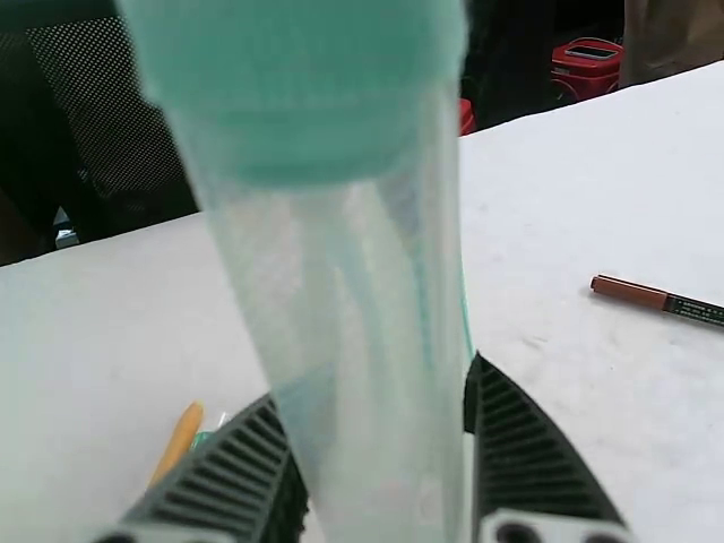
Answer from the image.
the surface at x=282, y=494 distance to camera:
0.104 m
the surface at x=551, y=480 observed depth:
0.095 m
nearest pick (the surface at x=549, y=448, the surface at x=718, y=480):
the surface at x=549, y=448
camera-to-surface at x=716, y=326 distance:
0.263 m
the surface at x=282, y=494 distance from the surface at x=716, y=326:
0.257 m
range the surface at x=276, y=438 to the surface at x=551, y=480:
0.058 m
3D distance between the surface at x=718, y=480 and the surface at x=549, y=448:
0.155 m
